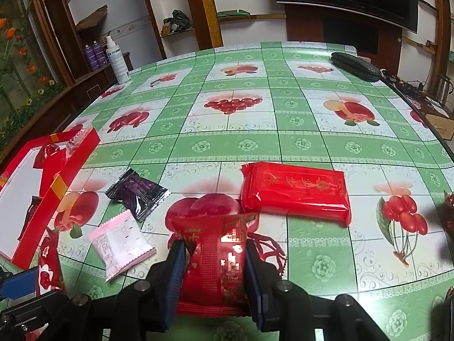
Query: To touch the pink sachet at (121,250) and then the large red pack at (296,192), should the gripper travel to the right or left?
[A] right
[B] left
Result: [A] right
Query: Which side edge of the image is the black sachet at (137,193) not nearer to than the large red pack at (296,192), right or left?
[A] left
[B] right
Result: [B] right
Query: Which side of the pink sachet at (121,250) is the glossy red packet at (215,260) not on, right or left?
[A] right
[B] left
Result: [B] left
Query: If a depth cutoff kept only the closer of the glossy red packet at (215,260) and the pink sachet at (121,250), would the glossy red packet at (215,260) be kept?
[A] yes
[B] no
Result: [A] yes
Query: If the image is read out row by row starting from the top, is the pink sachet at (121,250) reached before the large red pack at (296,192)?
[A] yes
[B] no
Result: [B] no
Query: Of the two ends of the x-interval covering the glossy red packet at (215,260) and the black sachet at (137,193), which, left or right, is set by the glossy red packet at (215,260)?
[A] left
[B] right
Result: [B] right
